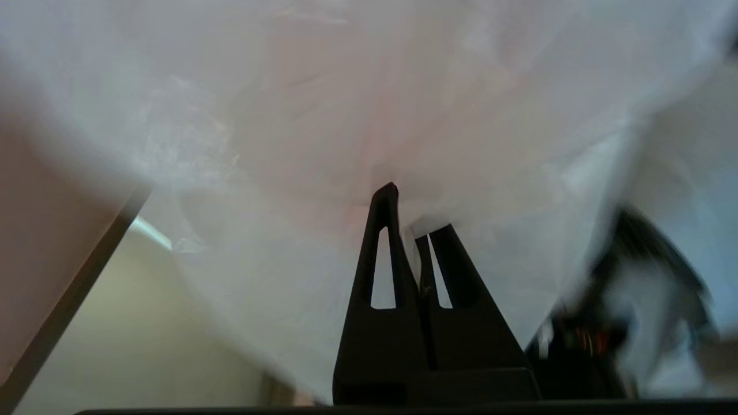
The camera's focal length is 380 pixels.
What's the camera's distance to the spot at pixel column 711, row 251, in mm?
710 millimeters
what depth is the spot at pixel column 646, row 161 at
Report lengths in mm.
606 millimeters
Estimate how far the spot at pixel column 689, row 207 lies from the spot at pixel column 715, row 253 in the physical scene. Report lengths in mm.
135 millimeters
